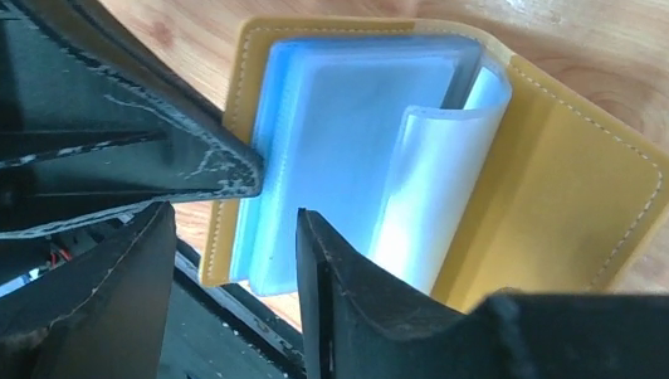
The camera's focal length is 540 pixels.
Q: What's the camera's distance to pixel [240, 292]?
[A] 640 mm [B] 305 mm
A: B
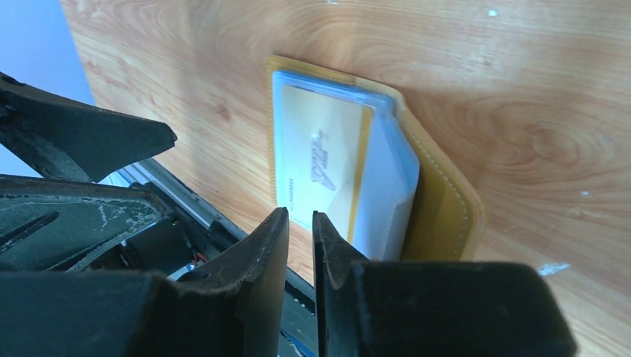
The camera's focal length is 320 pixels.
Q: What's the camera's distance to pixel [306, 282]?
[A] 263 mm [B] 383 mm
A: A
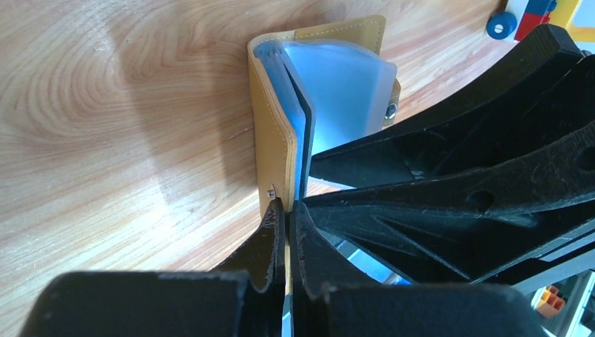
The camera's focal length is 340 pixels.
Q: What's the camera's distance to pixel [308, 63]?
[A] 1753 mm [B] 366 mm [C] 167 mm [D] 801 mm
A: C
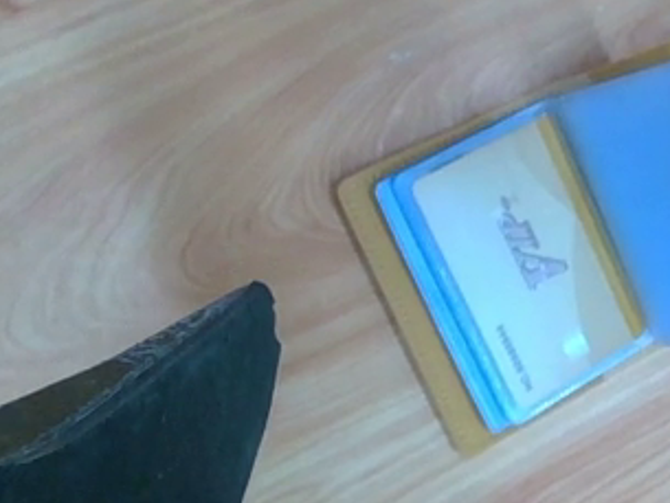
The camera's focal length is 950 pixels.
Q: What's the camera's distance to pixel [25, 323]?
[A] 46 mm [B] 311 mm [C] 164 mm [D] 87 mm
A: B
